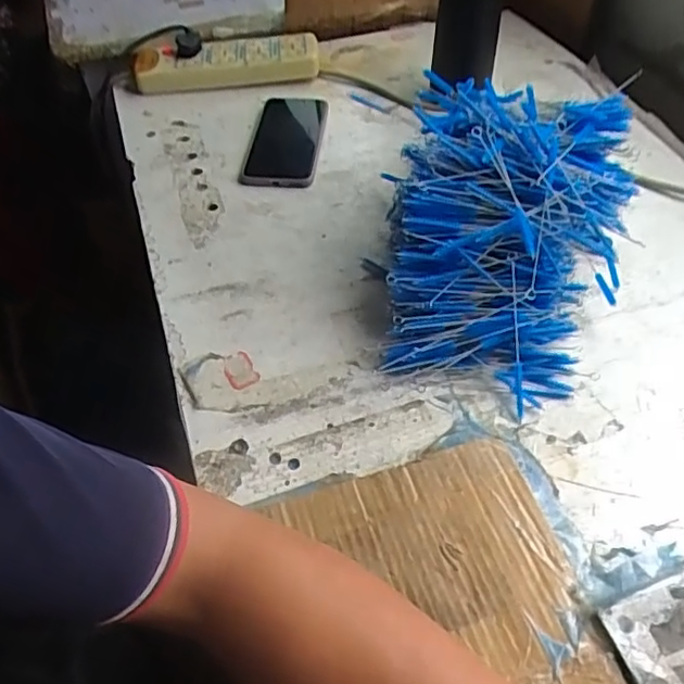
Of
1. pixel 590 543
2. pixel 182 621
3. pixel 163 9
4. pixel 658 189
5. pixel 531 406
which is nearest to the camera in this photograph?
pixel 182 621

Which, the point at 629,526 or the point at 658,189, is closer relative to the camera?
the point at 629,526

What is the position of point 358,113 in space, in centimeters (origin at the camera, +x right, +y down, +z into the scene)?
(2.0, -27.8, 76.4)

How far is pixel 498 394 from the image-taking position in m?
0.498

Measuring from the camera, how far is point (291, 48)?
32.64 inches

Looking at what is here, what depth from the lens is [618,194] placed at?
507 millimetres

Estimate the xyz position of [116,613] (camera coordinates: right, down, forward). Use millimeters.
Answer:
(-111, 134, 309)

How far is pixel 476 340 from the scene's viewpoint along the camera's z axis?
49.9cm

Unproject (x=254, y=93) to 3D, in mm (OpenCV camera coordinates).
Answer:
(-111, -315, 798)

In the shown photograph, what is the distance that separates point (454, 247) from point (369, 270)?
4.63 inches

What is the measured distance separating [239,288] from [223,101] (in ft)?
1.106

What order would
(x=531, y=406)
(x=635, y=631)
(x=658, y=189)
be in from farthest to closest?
(x=658, y=189) > (x=531, y=406) > (x=635, y=631)

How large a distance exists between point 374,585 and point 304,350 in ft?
0.761

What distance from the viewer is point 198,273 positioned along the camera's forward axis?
1.942 feet

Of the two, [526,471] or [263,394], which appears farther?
[263,394]

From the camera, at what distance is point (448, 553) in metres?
0.413

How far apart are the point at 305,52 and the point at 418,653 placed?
0.732 metres

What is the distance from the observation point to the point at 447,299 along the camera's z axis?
498 millimetres

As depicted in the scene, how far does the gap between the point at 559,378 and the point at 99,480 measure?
354 millimetres

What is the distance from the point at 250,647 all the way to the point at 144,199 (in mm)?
492

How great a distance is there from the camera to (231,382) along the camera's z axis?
0.511 metres

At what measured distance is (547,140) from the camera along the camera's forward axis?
1.660ft
